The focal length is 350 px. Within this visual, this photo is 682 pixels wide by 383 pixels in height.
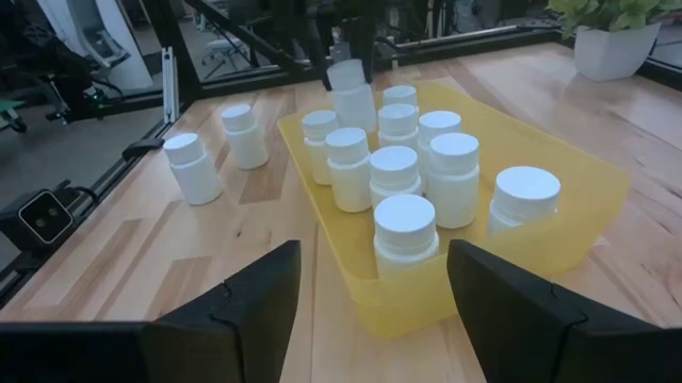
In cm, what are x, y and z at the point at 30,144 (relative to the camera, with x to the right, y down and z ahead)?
(-61.5, -9.7, 67.1)

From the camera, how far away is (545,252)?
21.1 cm

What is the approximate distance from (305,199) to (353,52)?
0.152 m

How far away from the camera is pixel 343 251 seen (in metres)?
0.288

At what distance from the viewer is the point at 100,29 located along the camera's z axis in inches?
141.38

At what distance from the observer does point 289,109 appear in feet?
1.929

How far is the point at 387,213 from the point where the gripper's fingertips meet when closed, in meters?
0.098

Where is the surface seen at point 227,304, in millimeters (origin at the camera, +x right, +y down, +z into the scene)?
(-21, 21, 64)

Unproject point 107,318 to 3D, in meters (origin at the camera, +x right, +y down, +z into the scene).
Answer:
(-0.184, 0.098, 0.267)

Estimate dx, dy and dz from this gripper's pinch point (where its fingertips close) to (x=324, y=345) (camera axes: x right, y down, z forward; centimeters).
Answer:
(-2.3, 8.0, 11.3)

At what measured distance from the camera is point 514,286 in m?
0.072

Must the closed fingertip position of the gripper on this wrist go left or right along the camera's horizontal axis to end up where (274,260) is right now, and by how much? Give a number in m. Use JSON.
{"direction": "left", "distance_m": 0.028}

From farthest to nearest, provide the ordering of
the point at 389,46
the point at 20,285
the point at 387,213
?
the point at 389,46 > the point at 20,285 > the point at 387,213

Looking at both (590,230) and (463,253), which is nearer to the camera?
(463,253)

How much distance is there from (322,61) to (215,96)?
478 millimetres

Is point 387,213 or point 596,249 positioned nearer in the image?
point 387,213

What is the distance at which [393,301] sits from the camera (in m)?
0.191

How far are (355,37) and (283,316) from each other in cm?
29.8

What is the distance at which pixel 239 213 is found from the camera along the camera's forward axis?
1.169ft

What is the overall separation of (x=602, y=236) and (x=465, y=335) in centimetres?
14.1

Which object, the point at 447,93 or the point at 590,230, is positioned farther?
the point at 447,93

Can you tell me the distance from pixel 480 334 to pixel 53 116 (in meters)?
0.980

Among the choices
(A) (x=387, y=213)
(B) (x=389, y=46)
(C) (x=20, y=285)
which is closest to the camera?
(A) (x=387, y=213)

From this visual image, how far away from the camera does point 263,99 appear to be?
2.151 feet

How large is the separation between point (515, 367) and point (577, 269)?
0.212m

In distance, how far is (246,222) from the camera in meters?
0.341

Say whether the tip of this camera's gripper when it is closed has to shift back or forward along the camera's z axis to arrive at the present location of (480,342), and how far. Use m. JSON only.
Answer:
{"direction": "back", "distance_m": 0.024}
